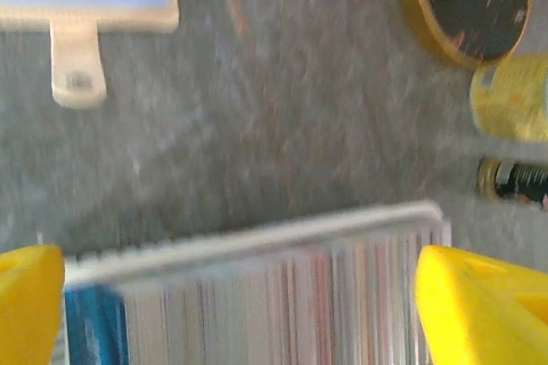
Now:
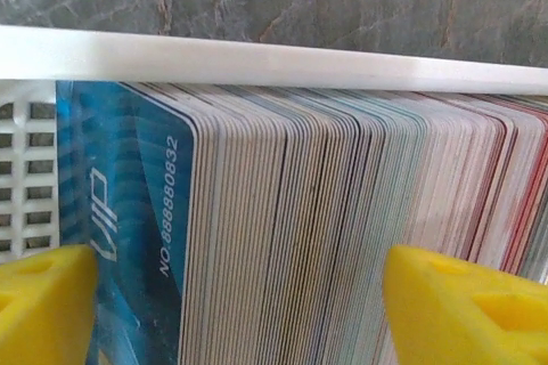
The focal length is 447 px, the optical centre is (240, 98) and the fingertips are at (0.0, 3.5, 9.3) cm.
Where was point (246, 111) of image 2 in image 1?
[148, 285]
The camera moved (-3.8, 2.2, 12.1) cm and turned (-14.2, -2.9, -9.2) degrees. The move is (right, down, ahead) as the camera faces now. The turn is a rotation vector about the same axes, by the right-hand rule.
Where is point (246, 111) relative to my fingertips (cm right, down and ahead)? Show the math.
In image 1: (148, 285)
Lens distortion: small
Without the rotation = (148, 285) rotated by (14.2, 2.9, 9.2) degrees = (158, 150)
Disparity in x = 158 − 246 = -88 px
Pixels from centre = 158 − 240 = -82 px
Depth = (focal length × move right − pixels from centre × move ahead) / disparity = (447 × (-3.8) − (-82) × 12.1) / (-88) = (-1698.6 − (-992.2)) / (-88) = -706.4 / (-88) = 8.0 cm
Right of the camera = (x − centre x) × depth / focal length = (246 − 240) × 8.0 / 447 = 0.1 cm
Down from the camera = (y − centre y) × depth / focal length = (111 − 98) × 8.0 / 447 = 0.2 cm
From the fingertips = (right, down, depth) − fingertips = (0.1, 0.2, 8.0) − (0.0, 3.5, 9.3) = (0.1, -3.3, -1.3) cm
Is that point where the fingertips would close? no
